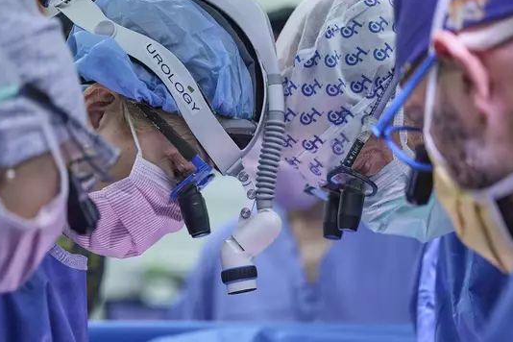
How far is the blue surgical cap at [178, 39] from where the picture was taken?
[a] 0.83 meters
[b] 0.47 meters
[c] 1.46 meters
c

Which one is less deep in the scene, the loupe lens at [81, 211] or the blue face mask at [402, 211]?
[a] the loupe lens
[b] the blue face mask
a

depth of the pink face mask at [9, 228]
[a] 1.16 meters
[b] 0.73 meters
a

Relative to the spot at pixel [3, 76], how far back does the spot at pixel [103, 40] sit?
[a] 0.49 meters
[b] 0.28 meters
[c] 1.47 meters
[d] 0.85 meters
b

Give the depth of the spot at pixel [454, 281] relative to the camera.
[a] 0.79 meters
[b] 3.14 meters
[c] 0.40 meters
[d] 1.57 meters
d

